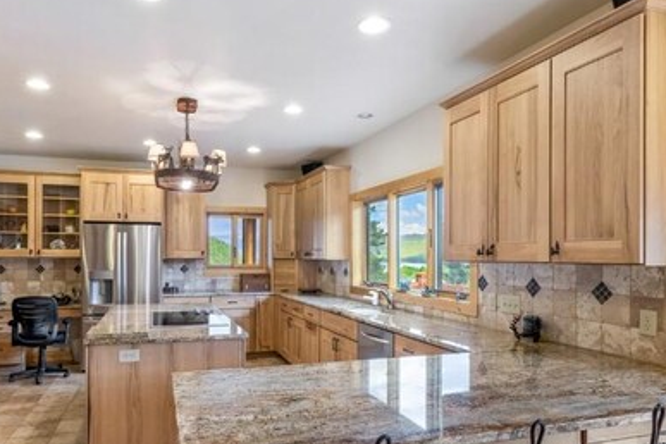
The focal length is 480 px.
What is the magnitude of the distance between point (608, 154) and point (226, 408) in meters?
1.83

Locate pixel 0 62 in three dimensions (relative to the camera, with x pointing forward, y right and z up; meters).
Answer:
(3.00, -2.13, 1.01)

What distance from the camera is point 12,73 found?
3.17 meters

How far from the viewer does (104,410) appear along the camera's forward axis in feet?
8.83

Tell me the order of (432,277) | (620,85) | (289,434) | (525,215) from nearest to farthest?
(289,434), (620,85), (525,215), (432,277)

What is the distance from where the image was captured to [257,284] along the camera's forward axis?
6.61m

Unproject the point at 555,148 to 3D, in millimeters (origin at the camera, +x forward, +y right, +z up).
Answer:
(2371, 1022, 330)

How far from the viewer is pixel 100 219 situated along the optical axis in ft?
17.9

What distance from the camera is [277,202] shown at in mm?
6468

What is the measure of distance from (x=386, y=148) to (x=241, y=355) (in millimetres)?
2578

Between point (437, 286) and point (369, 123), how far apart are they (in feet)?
5.48

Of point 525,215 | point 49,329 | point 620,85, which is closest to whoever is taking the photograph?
point 620,85

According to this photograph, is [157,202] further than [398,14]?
Yes

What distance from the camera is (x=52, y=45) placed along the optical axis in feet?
9.11

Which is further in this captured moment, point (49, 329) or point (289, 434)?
point (49, 329)

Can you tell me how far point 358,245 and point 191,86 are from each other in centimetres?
262

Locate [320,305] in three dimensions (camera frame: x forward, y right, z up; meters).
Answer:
(4.72, -0.13, -0.84)

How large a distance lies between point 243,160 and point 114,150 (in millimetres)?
1585

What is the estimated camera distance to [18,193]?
5518 mm

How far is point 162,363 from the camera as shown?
2.84 meters

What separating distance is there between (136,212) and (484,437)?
5.22m

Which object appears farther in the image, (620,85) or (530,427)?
(620,85)

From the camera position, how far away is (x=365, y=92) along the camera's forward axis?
3759mm
